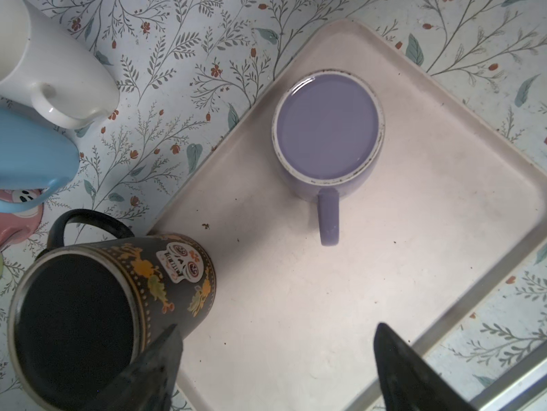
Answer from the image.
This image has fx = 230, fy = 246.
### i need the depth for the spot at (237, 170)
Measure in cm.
25.4 centimeters

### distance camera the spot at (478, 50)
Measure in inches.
8.5 inches

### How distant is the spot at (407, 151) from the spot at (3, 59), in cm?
40.3 centimeters

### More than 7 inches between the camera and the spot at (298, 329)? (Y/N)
Y

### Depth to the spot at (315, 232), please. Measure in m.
0.234 meters

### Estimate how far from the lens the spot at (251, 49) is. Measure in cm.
26.1 centimeters

